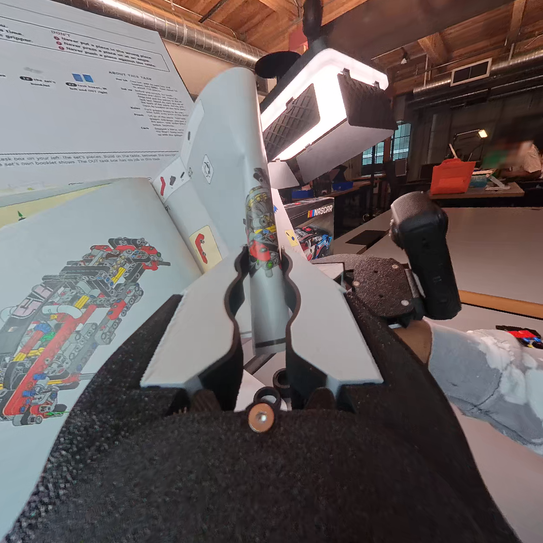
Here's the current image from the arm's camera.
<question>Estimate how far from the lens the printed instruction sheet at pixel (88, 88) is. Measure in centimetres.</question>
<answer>25.3cm</answer>
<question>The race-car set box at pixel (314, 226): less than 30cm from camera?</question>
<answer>Nope</answer>
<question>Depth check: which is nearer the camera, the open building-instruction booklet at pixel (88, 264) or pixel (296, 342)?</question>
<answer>Pixel (296, 342)</answer>
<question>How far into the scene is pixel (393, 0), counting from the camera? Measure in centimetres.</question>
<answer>290.1cm</answer>
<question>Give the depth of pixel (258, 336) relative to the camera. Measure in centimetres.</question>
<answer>12.2cm</answer>
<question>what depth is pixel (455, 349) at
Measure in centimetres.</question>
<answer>20.9cm</answer>
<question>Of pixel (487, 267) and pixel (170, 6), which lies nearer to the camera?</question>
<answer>Pixel (487, 267)</answer>
